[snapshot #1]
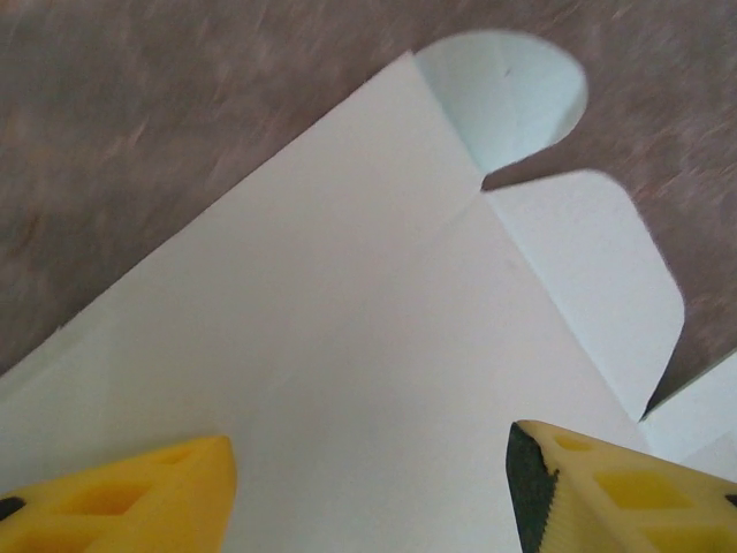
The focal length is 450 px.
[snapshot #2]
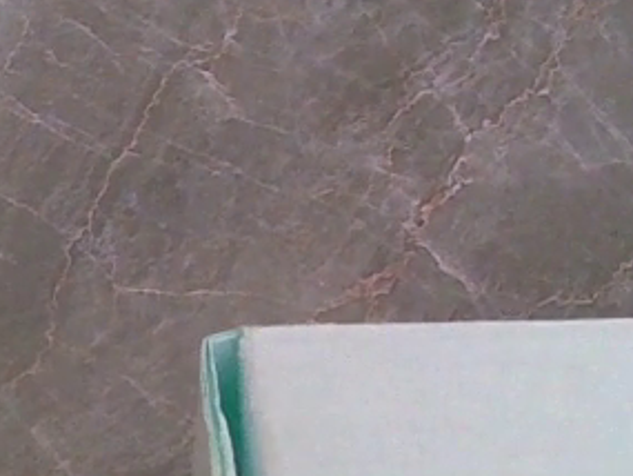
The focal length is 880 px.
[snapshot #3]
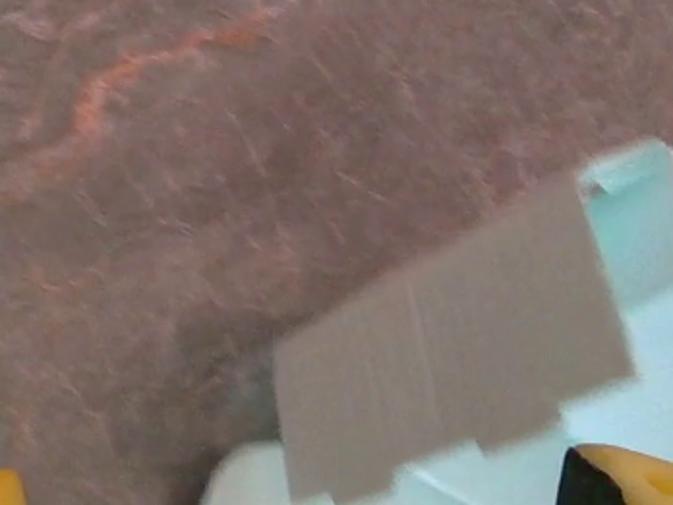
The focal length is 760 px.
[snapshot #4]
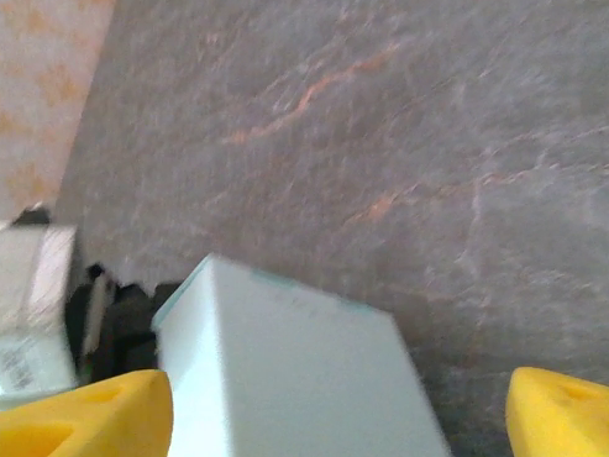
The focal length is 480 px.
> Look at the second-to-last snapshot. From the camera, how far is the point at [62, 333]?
About 185 mm from the camera.
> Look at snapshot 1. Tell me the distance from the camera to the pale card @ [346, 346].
Its depth is about 111 mm.
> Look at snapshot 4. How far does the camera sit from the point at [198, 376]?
Depth: 150 mm.
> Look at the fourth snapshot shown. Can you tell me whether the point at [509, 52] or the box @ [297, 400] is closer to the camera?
Going with the box @ [297, 400].
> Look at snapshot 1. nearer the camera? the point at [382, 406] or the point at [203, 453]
It looks like the point at [203, 453] is nearer.
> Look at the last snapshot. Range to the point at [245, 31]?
Its depth is about 426 mm.
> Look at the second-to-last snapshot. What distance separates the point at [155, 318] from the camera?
About 201 mm.
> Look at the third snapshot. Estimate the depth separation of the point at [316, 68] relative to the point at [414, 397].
Depth difference is 91 mm.
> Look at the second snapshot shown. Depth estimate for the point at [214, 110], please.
Around 195 mm.
